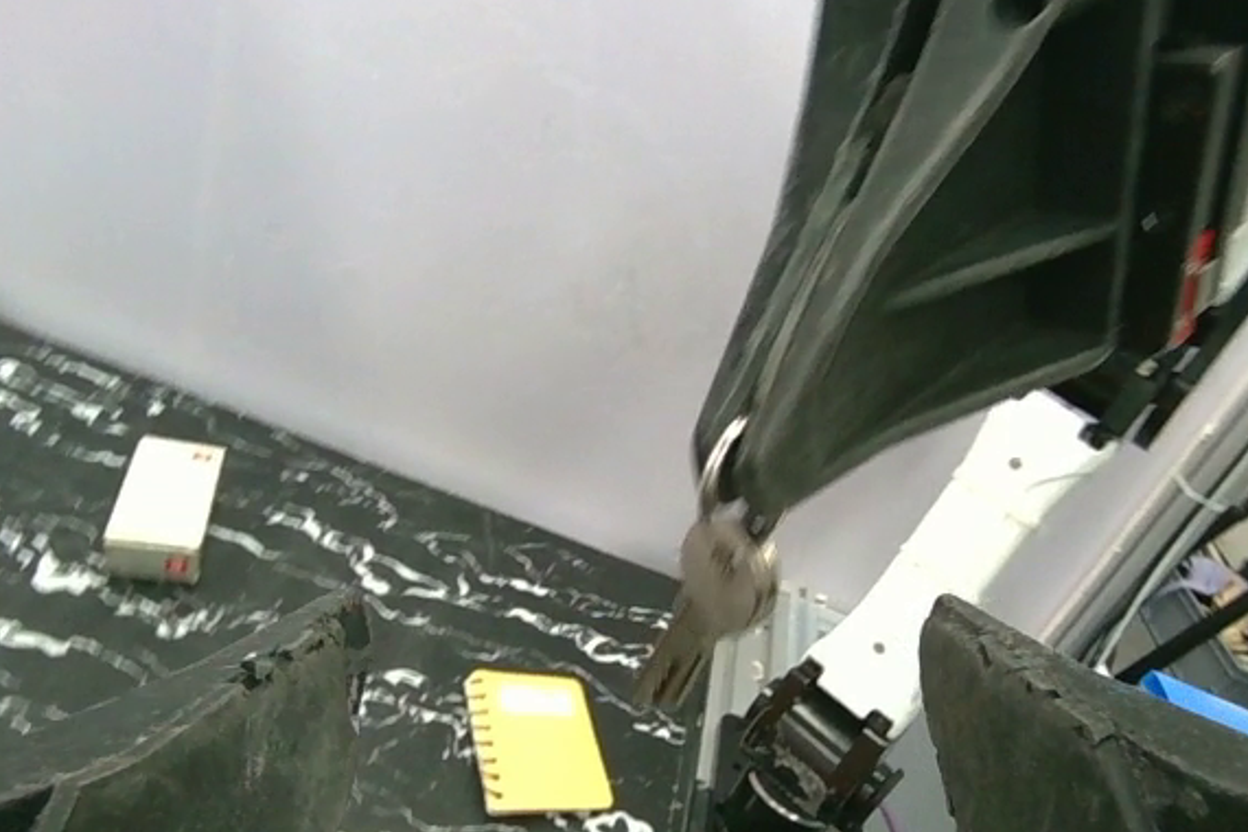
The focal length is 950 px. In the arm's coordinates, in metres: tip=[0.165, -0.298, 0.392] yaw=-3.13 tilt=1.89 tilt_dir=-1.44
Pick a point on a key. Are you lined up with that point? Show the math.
Key: at (725, 563)
Where the gripper would land if it went straight down: (644, 614)
Offset right in the picture ≈ 0.010 m
Offset up in the picture ≈ 0.003 m
Picture right, in the arm's axes = (cos(yaw), sin(yaw)) = (cos(-3.13), sin(-3.13)) = (-1.000, -0.012)
Picture up, in the arm's axes = (-sin(yaw), cos(yaw)) = (0.012, -1.000)
Move = offset right × picture right + offset up × picture up = 0.010 × (-1.000, -0.012) + 0.003 × (0.012, -1.000) = (-0.010, -0.003) m
Goal = tip + move = (0.165, -0.298) + (-0.010, -0.003) = (0.155, -0.301) m
Length of the move = √((-0.010)² + (-0.003)²) = 0.010 m
Lined up (within 0.02 m)? 0.010 < 0.02, so yes
